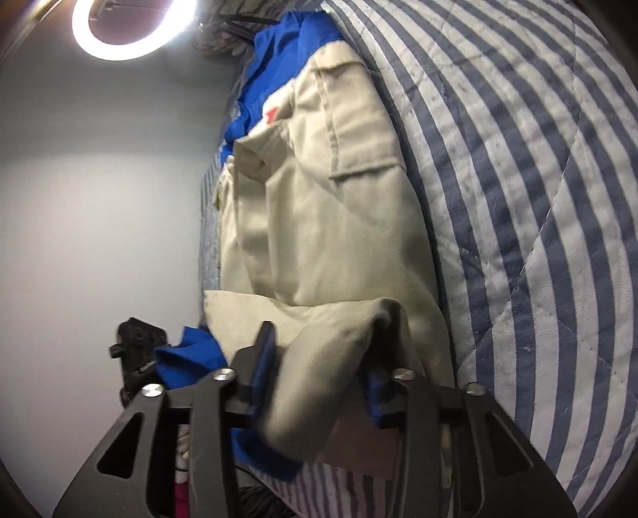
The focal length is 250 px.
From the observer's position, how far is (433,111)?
11.3cm

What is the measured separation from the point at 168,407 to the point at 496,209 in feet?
0.509

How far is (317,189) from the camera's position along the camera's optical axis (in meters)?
0.169

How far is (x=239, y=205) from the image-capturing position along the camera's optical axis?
248 millimetres

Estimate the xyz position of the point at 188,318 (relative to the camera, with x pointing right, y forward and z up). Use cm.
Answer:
(-31.4, 57.2, -13.8)

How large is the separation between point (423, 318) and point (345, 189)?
3.50 inches

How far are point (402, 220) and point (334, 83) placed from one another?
0.126m

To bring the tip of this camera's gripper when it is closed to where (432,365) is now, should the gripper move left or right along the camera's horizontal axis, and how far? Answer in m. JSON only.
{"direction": "right", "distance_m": 0.059}

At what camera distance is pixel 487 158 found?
0.089 metres

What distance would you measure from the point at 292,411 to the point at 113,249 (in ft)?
2.112

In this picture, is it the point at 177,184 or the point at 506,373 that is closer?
the point at 506,373

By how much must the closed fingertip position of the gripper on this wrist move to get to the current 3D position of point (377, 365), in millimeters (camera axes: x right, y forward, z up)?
(24, -45, -1)

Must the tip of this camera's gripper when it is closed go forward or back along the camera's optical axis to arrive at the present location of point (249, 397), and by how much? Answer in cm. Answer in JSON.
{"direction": "back", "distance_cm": 5.7}

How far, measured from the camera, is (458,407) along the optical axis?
0.199 feet

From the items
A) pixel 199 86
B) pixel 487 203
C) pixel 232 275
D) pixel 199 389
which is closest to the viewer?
pixel 199 389

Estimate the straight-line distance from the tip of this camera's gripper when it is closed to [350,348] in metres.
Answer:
0.045

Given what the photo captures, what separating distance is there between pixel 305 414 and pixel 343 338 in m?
0.033

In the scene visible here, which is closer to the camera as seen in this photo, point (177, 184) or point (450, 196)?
point (450, 196)

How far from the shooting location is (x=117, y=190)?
0.498 metres

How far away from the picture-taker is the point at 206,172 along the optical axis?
25.97 inches

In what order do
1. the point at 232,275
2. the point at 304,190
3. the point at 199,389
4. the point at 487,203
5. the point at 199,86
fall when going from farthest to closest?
the point at 199,86, the point at 232,275, the point at 304,190, the point at 487,203, the point at 199,389

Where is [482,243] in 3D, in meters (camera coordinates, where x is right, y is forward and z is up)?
(0.083, 0.097, 0.010)

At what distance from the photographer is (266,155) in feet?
0.708

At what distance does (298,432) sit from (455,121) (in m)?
0.167

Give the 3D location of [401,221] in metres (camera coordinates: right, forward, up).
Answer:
(0.047, 0.119, 0.022)

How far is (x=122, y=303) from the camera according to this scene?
475mm

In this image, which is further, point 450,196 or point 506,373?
point 450,196
